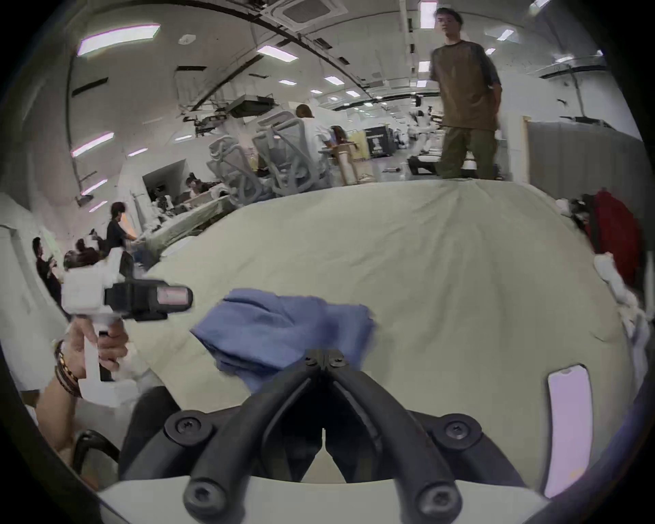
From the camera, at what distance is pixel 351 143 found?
6.631 ft

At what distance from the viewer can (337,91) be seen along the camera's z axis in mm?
5488

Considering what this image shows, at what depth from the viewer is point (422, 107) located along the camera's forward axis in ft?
8.232

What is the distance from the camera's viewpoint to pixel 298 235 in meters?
0.603

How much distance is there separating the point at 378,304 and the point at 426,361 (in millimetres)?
118

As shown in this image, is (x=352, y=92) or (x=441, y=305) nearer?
(x=441, y=305)

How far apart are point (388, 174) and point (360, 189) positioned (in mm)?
3459

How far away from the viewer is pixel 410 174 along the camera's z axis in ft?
10.953

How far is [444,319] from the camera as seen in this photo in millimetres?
234

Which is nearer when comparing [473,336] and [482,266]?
[473,336]

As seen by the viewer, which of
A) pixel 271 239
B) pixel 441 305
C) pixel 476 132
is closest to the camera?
pixel 441 305

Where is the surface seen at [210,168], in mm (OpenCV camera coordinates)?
(-1186, -947, 1582)

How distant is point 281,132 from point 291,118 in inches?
5.28

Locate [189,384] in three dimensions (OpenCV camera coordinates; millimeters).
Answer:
(-216, 191, 212)

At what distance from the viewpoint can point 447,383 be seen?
0.529 ft

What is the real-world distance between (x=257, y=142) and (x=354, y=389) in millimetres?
1764

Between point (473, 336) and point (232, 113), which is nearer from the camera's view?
point (473, 336)

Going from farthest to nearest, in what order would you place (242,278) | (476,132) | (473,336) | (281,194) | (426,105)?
(426,105), (281,194), (476,132), (242,278), (473,336)

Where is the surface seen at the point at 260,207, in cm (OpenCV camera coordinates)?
(-43.8, -35.4, 118.0)

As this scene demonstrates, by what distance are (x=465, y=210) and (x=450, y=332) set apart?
480 millimetres

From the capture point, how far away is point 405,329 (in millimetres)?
241

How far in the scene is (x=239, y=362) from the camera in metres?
0.181

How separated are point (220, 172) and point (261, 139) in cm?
60.1
